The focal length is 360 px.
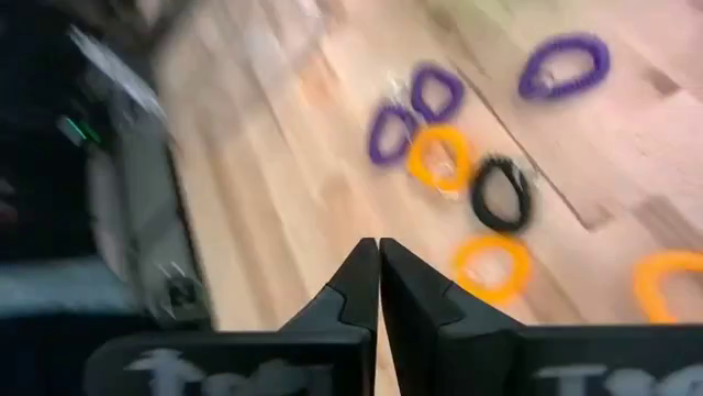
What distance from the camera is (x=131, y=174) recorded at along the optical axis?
574 mm

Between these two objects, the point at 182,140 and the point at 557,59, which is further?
the point at 182,140

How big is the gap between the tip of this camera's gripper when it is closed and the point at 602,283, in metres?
0.179

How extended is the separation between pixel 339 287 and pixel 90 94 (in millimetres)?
838

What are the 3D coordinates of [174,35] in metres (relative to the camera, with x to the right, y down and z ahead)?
(-0.290, -0.264, 0.586)

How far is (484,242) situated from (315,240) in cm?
15.8

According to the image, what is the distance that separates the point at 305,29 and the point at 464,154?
0.245 m

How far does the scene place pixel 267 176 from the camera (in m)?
0.399

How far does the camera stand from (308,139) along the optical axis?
1.221 feet

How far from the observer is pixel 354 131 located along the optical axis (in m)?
0.339

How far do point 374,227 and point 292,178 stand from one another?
113 millimetres

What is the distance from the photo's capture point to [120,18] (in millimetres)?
564

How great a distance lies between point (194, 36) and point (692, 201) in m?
0.604

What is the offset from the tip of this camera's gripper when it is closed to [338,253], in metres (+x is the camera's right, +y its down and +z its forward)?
(-0.020, 0.034, 0.218)

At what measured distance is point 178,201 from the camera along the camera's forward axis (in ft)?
1.621

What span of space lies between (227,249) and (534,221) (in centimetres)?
32.4

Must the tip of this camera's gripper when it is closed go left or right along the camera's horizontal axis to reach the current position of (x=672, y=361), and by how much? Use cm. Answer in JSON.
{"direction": "right", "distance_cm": 2.3}

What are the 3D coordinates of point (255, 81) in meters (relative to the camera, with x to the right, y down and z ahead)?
(-0.116, -0.140, 0.439)

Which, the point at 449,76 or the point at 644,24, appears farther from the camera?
the point at 449,76

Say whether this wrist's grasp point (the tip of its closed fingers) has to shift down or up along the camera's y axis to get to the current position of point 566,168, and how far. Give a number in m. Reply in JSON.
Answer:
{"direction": "up", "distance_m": 0.036}

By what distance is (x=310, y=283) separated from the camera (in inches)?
13.40

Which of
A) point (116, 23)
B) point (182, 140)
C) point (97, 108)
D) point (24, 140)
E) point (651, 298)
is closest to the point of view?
point (651, 298)

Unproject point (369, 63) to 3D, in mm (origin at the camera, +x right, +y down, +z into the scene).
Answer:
(19, -127, 342)

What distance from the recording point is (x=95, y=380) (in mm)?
37

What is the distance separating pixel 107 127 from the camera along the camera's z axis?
67.4cm

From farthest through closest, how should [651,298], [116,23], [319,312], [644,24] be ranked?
[116,23]
[644,24]
[651,298]
[319,312]

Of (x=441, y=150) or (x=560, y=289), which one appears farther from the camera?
(x=441, y=150)
